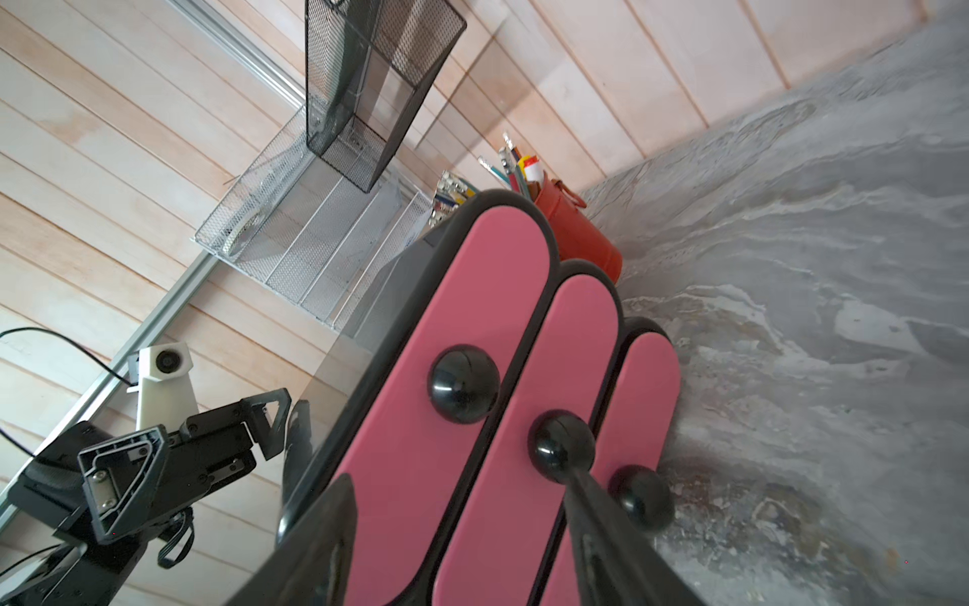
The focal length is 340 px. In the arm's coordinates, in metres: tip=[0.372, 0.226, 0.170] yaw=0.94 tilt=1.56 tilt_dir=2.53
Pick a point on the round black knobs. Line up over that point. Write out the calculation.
Round black knobs: pixel (561, 446)
Where the gripper would land: below the image
Error right in the image ≈ -0.001 m
Error up in the image ≈ 0.047 m
Image right, in the arm's axes = (cos(yaw), sin(yaw)) = (cos(0.94), sin(0.94)) = (0.590, 0.808)
Image up, in the arm's axes = (-sin(yaw), cos(yaw)) = (-0.808, 0.590)
Move = error right × image right + error up × image up = -0.001 × (0.590, 0.808) + 0.047 × (-0.808, 0.590) = (-0.039, 0.027) m
Goal = tip + move = (0.372, 0.226) + (-0.039, 0.027) = (0.333, 0.253) m
Length of the move = √((-0.039)² + 0.027²) = 0.047 m
Already lined up (within 0.02 m)? 0.047 ≥ 0.02, so no
